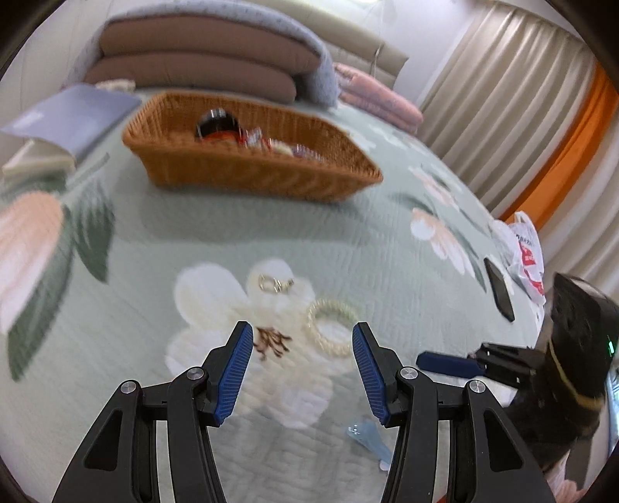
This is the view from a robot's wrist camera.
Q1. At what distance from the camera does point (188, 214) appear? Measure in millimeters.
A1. about 195 mm

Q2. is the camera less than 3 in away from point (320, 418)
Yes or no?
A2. no

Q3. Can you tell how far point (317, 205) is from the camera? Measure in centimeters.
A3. about 27.8 cm

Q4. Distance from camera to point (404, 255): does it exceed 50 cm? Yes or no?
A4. no

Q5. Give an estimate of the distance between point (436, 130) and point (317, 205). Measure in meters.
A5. about 2.127 m

